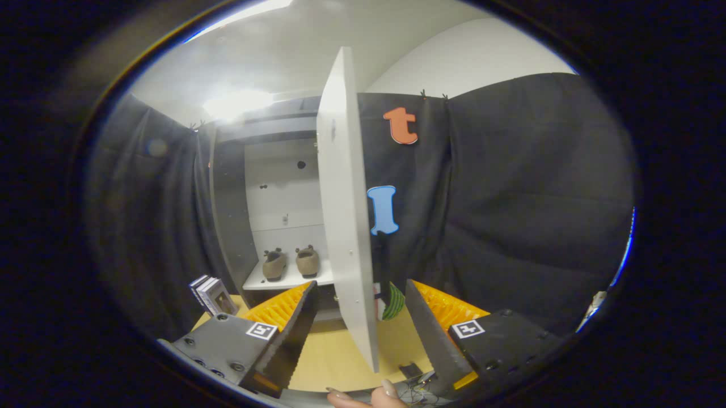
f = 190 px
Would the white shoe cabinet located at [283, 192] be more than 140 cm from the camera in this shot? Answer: no
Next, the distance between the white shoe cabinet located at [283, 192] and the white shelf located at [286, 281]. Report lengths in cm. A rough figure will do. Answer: 44 cm
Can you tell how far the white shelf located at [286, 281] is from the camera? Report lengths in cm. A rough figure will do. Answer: 54 cm
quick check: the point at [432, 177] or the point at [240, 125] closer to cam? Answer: the point at [240, 125]
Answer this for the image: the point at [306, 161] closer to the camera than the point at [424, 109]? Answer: yes
